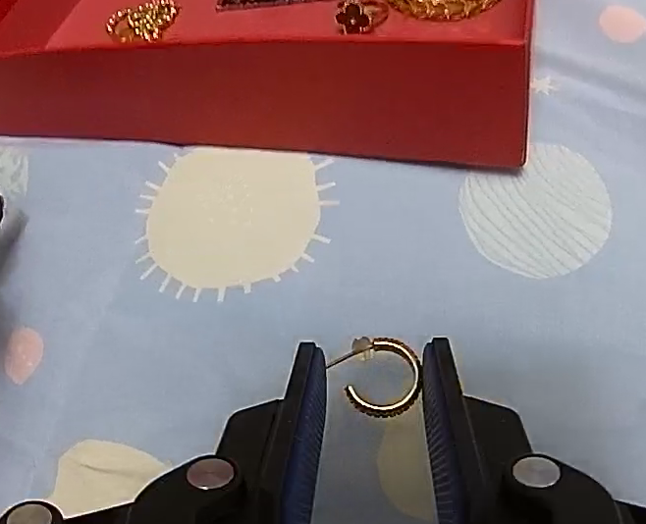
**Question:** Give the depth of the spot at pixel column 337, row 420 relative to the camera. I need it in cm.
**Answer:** Roughly 15.4 cm.

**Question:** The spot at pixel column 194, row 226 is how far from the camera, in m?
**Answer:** Depth: 0.195 m.

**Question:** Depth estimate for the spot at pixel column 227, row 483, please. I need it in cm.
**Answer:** 8.0 cm.

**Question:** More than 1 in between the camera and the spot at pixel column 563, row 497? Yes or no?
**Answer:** Yes

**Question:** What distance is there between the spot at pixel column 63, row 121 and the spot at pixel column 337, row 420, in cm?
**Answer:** roughly 15.6 cm

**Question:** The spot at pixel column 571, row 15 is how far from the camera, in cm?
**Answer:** 20.4 cm or so.

